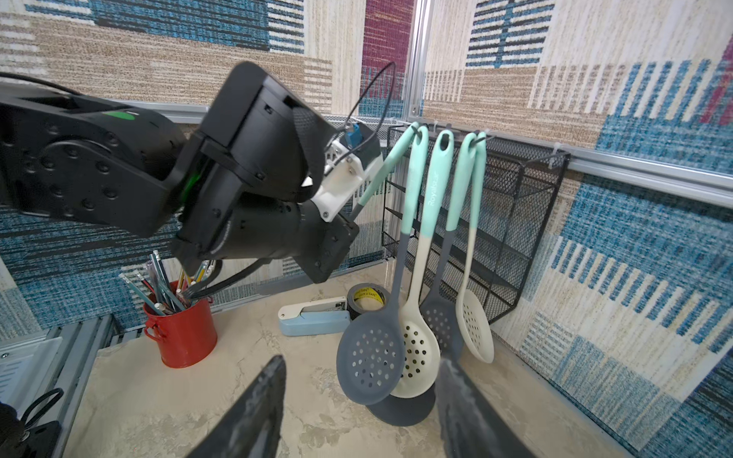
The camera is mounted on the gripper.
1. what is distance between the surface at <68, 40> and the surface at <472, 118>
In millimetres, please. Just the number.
705
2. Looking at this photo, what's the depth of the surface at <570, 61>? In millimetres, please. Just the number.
402
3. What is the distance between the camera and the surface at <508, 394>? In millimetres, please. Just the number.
462
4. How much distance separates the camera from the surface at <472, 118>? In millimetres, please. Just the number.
566
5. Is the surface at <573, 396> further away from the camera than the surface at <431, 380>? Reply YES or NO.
YES
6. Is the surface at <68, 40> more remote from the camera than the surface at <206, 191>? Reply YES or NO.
YES
